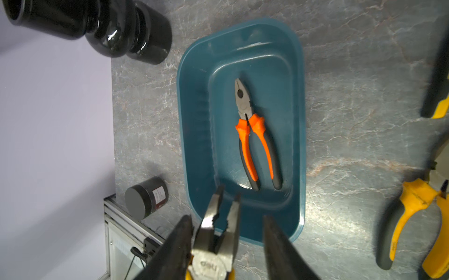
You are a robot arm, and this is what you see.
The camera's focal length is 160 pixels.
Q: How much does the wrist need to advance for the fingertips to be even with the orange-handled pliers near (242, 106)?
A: 16.5 cm
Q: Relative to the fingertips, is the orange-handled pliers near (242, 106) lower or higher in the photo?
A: higher
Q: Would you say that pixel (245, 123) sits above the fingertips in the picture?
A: yes
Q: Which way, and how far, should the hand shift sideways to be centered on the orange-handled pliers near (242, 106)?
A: right 2.4 cm
